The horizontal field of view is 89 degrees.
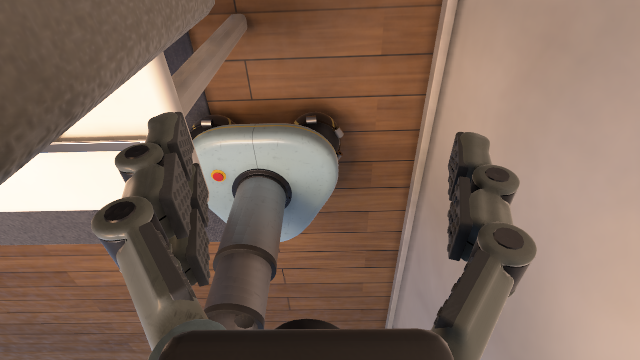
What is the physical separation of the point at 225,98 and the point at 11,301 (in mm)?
2058

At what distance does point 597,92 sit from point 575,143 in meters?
0.079

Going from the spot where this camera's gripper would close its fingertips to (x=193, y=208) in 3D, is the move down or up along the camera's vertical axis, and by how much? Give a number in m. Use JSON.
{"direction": "down", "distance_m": 0.023}

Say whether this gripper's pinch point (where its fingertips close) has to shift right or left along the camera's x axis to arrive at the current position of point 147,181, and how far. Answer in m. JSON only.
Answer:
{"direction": "left", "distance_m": 0.053}

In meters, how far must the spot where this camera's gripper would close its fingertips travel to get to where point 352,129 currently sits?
1.102

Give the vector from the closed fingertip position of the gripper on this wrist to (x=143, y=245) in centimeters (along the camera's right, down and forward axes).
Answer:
(-4.4, 2.7, -6.7)

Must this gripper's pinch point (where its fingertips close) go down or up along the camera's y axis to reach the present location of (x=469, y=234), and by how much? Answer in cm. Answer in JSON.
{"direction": "down", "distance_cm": 2.9}

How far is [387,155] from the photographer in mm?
1297

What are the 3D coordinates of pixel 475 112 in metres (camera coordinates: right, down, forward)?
(0.396, -0.172, 0.832)

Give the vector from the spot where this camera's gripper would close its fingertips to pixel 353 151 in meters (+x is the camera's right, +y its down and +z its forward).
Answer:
(0.131, -0.101, 1.142)

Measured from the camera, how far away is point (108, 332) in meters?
2.238

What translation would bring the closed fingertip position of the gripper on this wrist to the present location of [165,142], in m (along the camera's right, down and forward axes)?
(-0.056, -0.002, -0.030)

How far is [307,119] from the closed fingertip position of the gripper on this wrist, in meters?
0.916

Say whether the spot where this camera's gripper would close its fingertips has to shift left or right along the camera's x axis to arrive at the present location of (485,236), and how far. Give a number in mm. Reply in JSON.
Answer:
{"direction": "right", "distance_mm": 46}

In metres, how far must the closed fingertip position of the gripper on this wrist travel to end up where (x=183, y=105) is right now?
0.472

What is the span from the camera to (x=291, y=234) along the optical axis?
47.68 inches

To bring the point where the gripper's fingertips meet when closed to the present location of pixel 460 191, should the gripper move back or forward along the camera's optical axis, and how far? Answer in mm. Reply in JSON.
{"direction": "back", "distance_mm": 36}

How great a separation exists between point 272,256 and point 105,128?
20.93 inches

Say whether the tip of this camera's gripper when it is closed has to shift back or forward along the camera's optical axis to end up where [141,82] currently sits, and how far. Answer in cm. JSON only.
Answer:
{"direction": "forward", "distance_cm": 20.5}

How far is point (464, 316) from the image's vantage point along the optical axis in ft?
0.246
